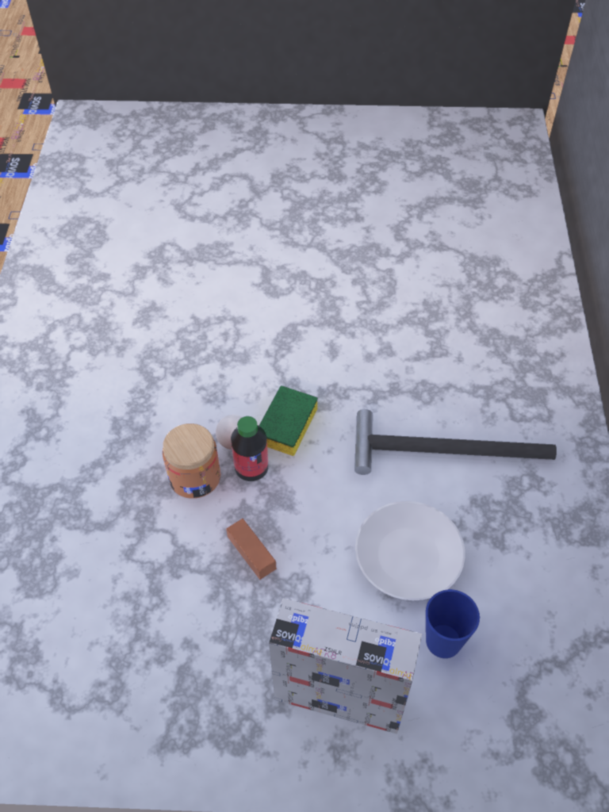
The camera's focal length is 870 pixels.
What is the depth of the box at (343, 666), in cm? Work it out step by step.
True span ≈ 16.7 cm
Edges: (270, 647), (410, 684)
Span in pixels = √((410 - 270)² + (684 - 647)²) = 145 px
Distance from the camera = focal length × true span / span in pixels = 870 × 16.7 / 145 = 100.2 cm
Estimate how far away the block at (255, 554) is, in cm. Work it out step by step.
True span ≈ 9.1 cm
Edges: (233, 524), (269, 573)
Span in pixels = √((269 - 233)² + (573 - 524)²) = 61 px
Distance from the camera = focal length × true span / span in pixels = 870 × 9.1 / 61 = 129.8 cm
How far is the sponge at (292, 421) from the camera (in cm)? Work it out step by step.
True span ≈ 7.3 cm
Edges: (267, 409), (307, 429)
Span in pixels = √((307 - 267)² + (429 - 409)²) = 45 px
Distance from the camera = focal length × true span / span in pixels = 870 × 7.3 / 45 = 141.1 cm
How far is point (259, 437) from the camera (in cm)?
131.6
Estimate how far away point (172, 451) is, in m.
1.298
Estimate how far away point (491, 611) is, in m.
1.254
